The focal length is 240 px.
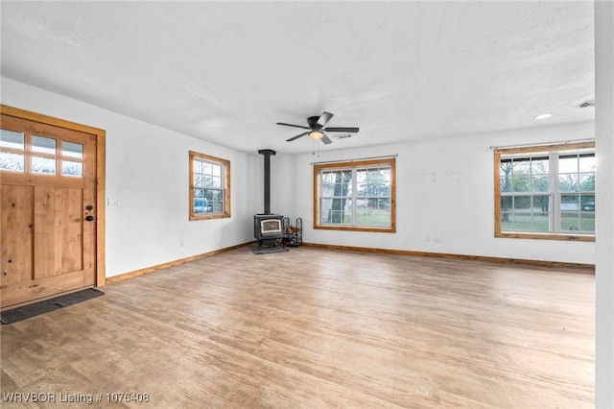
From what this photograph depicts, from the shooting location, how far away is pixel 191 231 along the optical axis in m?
4.66

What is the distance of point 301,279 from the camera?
345 centimetres

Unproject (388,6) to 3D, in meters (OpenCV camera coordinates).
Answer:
(0.56, -1.37, 1.63)

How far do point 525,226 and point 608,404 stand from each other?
4.77 metres

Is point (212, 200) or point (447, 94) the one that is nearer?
point (447, 94)

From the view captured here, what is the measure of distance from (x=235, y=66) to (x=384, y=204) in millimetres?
4253

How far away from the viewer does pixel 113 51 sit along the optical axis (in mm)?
2088

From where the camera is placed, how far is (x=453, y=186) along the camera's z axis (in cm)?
477

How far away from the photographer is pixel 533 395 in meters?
1.43

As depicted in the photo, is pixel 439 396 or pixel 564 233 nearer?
pixel 439 396

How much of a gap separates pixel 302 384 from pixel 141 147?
4.03 m

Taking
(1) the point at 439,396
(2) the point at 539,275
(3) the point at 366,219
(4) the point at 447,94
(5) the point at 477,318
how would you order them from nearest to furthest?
(1) the point at 439,396 → (5) the point at 477,318 → (4) the point at 447,94 → (2) the point at 539,275 → (3) the point at 366,219

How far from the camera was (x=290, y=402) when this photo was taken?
4.56 ft

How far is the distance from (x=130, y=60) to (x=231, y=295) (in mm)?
2659

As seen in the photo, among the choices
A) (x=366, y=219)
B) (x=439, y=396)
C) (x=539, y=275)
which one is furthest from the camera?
(x=366, y=219)

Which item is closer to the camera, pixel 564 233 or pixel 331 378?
pixel 331 378

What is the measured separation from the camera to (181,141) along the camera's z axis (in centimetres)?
445

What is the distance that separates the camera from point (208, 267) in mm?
4152

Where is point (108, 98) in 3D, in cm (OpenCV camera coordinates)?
(-251, -134, 299)

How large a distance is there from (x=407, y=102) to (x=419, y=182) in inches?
93.7

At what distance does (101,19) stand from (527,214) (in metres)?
6.37

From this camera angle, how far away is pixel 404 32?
73.1 inches

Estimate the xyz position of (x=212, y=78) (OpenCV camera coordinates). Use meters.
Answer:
(-1.01, -1.35, 2.52)
